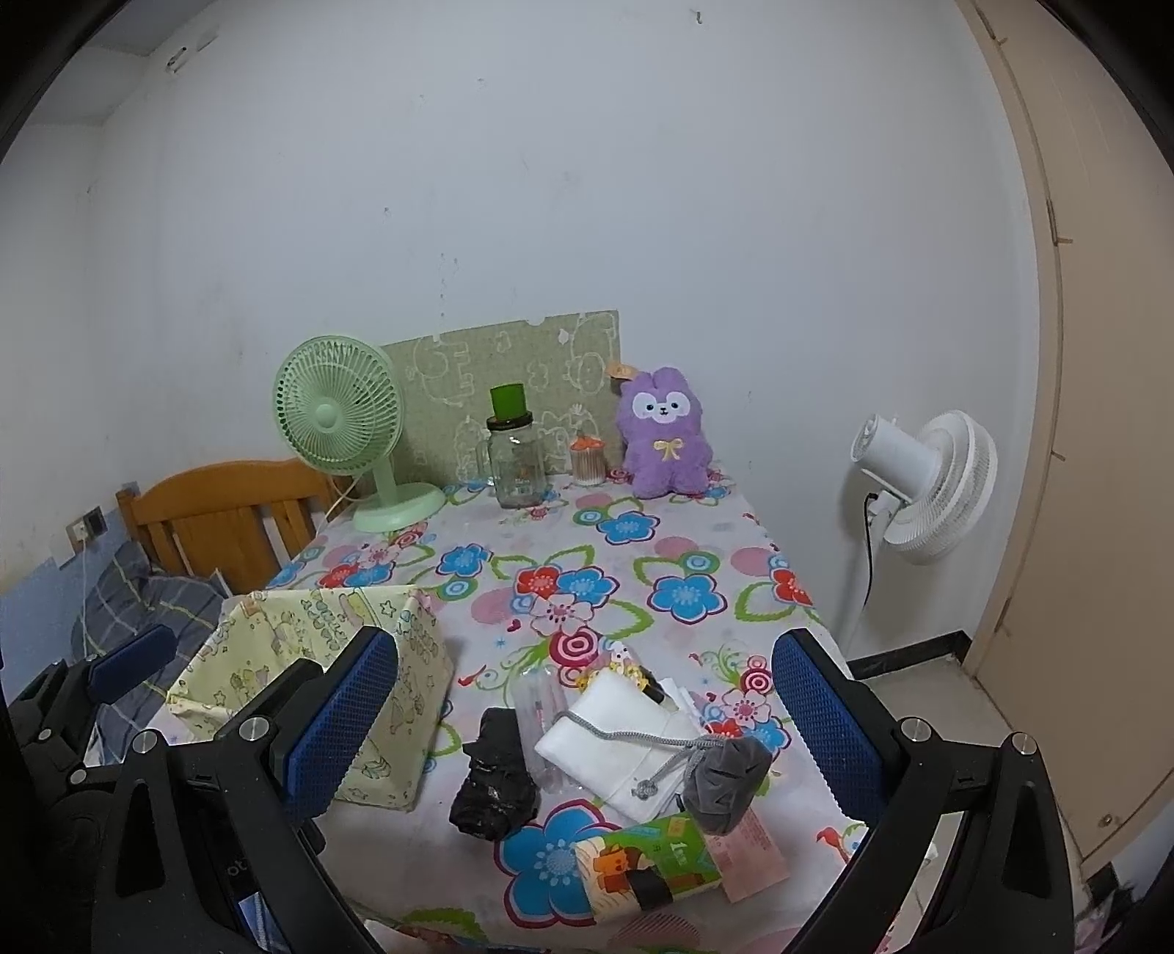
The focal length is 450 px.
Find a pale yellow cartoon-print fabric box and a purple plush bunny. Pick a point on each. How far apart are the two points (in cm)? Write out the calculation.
Pale yellow cartoon-print fabric box: at (410, 712), depth ≈ 27.7 cm
Purple plush bunny: at (665, 434), depth ≈ 67.8 cm
Gap across the image ≈ 35.2 cm
Depth gap = 67.8 - 27.7 = 40.1 cm
Total distance = √(gap across the image² + depth gap²) = √(35.2² + 40.1²) = 53.4 cm
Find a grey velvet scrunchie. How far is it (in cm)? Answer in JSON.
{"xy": [727, 782], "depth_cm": 20.1}
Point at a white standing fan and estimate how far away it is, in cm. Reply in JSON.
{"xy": [929, 485], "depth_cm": 60.6}
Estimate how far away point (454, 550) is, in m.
0.604
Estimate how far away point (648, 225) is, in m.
0.656
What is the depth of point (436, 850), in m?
0.219
